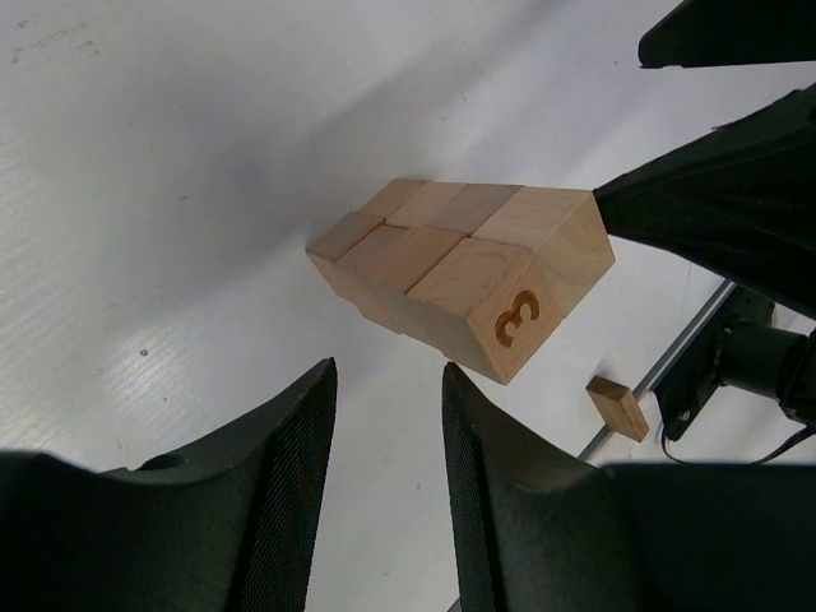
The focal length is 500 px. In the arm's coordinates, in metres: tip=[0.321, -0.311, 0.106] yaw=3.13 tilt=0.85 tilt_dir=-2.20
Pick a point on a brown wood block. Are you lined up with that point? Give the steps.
Brown wood block: at (466, 213)
Going straight down, the gripper lands at: (277, 308)
Gap right in the picture ≈ 0.045 m
Gap up in the picture ≈ 0.045 m
Picture right, in the arm's axes = (cos(yaw), sin(yaw)) = (cos(3.13), sin(3.13)) = (-1.000, 0.012)
Picture up, in the arm's axes = (-sin(yaw), cos(yaw)) = (-0.012, -1.000)
Move = gap right * picture right + gap up * picture up = 0.045 * (-1.000, 0.012) + 0.045 * (-0.012, -1.000) = (-0.046, -0.044) m
New position = tip + move = (0.321, -0.311) + (-0.046, -0.044) = (0.275, -0.355) m
Length of the move = sqrt((-0.046)^2 + (-0.044)^2) = 0.064 m
Lined up (within 0.02 m)? 0.064 >= 0.02, so no
